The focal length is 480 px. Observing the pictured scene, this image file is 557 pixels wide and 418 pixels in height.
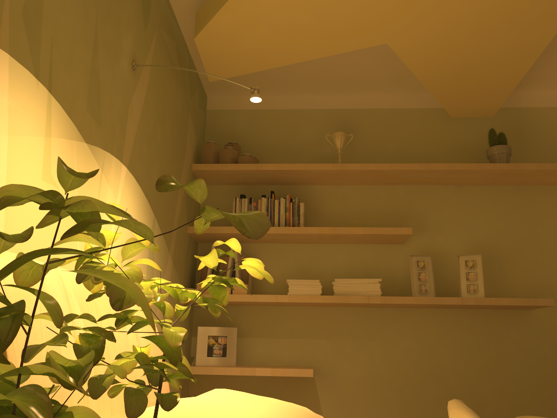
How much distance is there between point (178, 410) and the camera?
3.67 feet

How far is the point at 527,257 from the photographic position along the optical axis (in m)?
3.04

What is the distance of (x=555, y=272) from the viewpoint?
300 centimetres

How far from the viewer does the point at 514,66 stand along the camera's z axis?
8.45 ft

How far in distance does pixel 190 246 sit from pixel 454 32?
1.87 meters

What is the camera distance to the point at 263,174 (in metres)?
3.05

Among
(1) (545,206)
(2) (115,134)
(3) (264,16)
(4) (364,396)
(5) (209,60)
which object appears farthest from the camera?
(1) (545,206)

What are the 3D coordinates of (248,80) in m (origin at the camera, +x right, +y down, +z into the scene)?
(-0.20, -0.86, 3.23)

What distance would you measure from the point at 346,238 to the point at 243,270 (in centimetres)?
68

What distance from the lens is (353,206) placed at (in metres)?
3.19

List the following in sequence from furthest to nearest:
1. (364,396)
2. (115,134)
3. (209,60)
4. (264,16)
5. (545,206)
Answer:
(545,206), (364,396), (209,60), (264,16), (115,134)

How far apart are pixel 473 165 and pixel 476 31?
0.87 meters

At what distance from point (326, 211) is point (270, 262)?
1.63ft

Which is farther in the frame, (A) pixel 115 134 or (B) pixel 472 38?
(B) pixel 472 38

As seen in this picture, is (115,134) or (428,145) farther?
(428,145)

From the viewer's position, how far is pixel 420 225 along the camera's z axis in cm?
313

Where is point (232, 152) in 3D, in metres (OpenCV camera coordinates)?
(-0.29, -0.36, 3.06)

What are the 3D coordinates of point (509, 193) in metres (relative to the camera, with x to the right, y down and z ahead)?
(1.51, -0.10, 3.16)

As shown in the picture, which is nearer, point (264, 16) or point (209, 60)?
point (264, 16)

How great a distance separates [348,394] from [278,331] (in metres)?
0.56

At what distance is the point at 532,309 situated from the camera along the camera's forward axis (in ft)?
9.61

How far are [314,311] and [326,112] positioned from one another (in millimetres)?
1367

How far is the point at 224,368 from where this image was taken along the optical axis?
267cm
